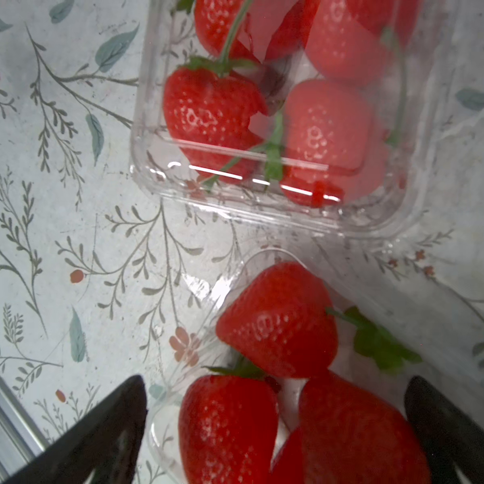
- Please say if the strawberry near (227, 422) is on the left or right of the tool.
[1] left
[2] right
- 1
